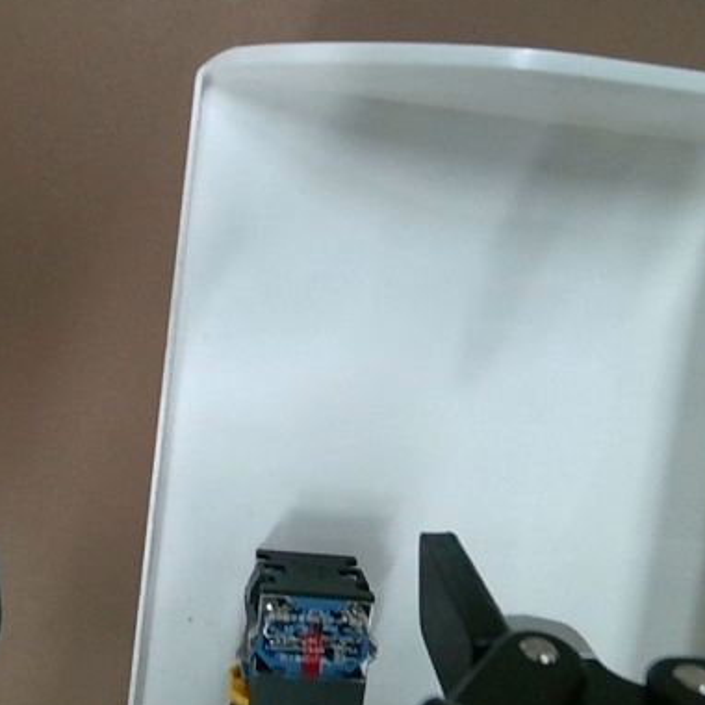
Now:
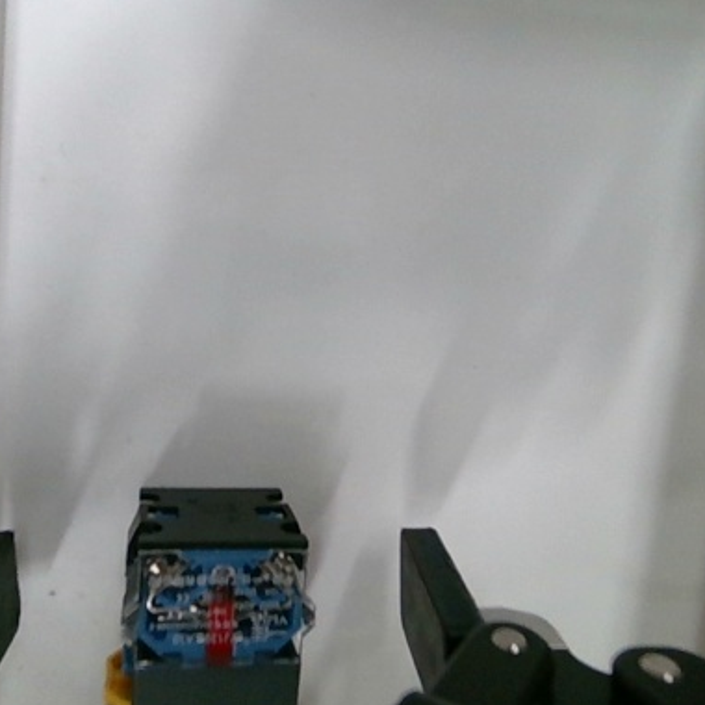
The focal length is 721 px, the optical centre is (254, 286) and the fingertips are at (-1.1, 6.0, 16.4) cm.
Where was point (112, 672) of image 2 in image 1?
[233, 678]
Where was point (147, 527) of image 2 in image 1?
[264, 578]
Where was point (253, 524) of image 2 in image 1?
[336, 581]
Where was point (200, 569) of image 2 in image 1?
[300, 610]
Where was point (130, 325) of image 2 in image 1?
[257, 435]
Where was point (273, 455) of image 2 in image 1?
[351, 535]
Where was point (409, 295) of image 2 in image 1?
[455, 426]
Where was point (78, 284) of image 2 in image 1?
[224, 405]
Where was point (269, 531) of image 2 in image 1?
[347, 588]
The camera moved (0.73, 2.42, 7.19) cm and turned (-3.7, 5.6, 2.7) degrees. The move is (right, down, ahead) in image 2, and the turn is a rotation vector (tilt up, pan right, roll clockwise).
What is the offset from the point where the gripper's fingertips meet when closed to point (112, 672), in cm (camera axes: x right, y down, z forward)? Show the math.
Match in image 1: (233, 678)
Lens distortion: small
Without the rotation = (233, 678) rotated by (3.7, -5.6, -2.7) degrees = (181, 624)
Disparity in x = 181 − 112 = 69 px
Pixels from centre = 181 − 254 = -73 px
Depth = (focal length × move right − pixels from centre × move ahead) ÷ disparity = (721 × 0.73 − (-73) × 7.19) ÷ 69 = (526.33 − (-524.87)) ÷ 69 = 1051.2 ÷ 69 = 15.2 cm
Right of the camera = (x − centre x) × depth ÷ focal length = (112 − 254) × 15.2 ÷ 721 = -3.0 cm
Down from the camera = (y − centre y) × depth ÷ focal length = (672 − 286) × 15.2 ÷ 721 = 8.1 cm
Offset = (right, down, depth) − fingertips = (-3.0, 8.1, 15.2) − (-1.1, 6.0, 16.4) = (-1.9, 2.1, -1.2) cm
Would the fingertips close on that exact spot? no
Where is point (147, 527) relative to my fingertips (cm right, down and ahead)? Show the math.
Match in image 1: (264, 578)
Lens distortion: small
Without the rotation = (264, 578) rotated by (3.7, -5.6, -2.7) degrees = (206, 527)
Disparity in x = 206 − 147 = 59 px
Pixels from centre = 206 − 254 = -48 px
Depth = (focal length × move right − pixels from centre × move ahead) ÷ disparity = (721 × 0.73 − (-48) × 7.19) ÷ 59 = (526.33 − (-345.12)) ÷ 59 = 871.45 ÷ 59 = 14.8 cm
Right of the camera = (x − centre x) × depth ÷ focal length = (147 − 254) × 14.8 ÷ 721 = -2.2 cm
Down from the camera = (y − centre y) × depth ÷ focal length = (527 − 286) × 14.8 ÷ 721 = 4.9 cm
Offset = (right, down, depth) − fingertips = (-2.2, 4.9, 14.8) − (-1.1, 6.0, 16.4) = (-1.1, -1.1, -1.6) cm
Would the fingertips close on that exact spot? maybe
